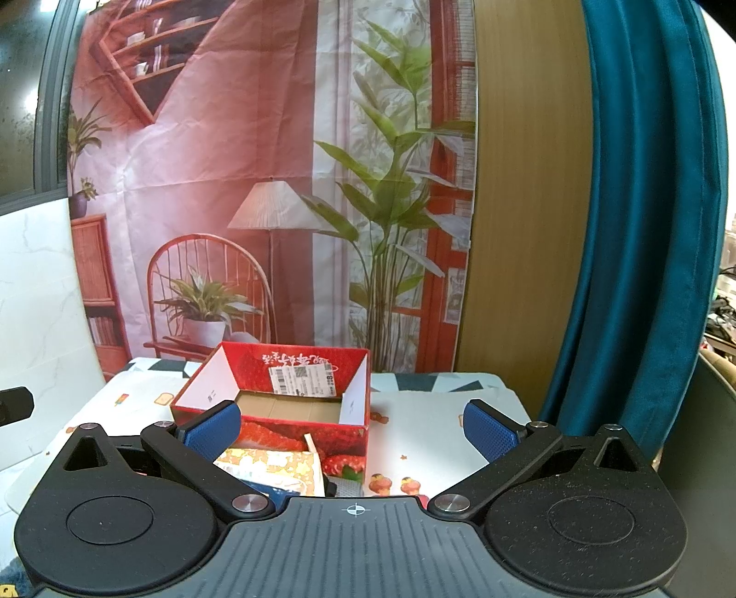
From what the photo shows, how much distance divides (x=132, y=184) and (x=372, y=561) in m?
1.085

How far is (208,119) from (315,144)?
0.301 meters

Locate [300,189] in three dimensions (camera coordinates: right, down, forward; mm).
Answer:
(-134, -323, 789)

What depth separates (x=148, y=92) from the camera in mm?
682

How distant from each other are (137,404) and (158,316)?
38.5 cm

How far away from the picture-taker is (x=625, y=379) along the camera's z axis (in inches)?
16.64

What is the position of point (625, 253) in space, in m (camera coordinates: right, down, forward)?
(0.404, -0.104, 0.396)

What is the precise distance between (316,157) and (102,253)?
0.752 m

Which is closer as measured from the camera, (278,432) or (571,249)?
(278,432)

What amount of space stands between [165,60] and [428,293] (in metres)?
0.990

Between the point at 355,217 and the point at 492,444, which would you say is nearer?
the point at 492,444

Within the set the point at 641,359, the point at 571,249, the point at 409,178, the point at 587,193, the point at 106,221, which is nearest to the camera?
the point at 641,359

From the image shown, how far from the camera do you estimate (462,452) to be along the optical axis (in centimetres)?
56.8

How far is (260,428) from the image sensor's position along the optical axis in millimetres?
469

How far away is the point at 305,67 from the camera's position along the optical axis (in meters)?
0.661

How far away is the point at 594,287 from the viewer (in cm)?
50.0

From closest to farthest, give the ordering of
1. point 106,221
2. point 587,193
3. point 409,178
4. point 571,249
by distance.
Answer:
point 587,193 → point 571,249 → point 409,178 → point 106,221

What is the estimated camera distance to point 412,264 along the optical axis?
2.784 feet

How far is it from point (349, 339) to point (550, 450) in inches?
34.57

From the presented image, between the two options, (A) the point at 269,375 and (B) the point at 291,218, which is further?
(B) the point at 291,218

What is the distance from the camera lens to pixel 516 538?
1.77 inches

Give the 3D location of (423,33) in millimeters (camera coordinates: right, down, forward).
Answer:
(163, -696, 604)

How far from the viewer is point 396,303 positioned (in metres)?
0.892
